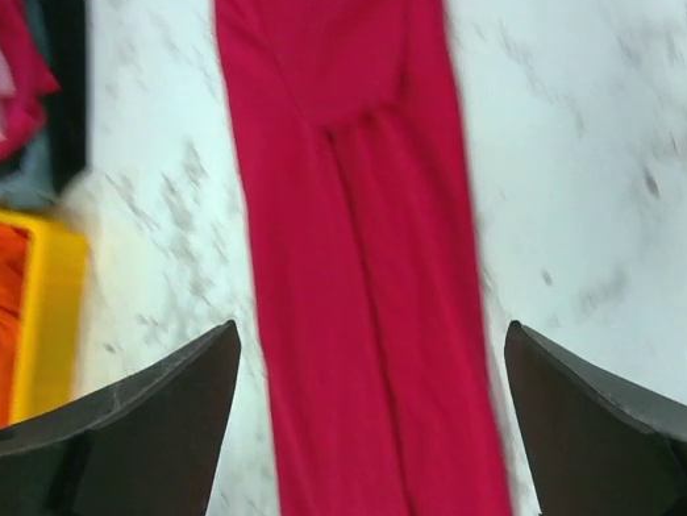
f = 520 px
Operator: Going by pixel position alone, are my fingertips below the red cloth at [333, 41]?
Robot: yes
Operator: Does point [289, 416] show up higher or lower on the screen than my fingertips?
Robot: lower
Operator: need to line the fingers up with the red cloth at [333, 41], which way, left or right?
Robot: left
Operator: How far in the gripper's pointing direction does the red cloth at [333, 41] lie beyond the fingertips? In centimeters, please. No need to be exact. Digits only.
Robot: 31
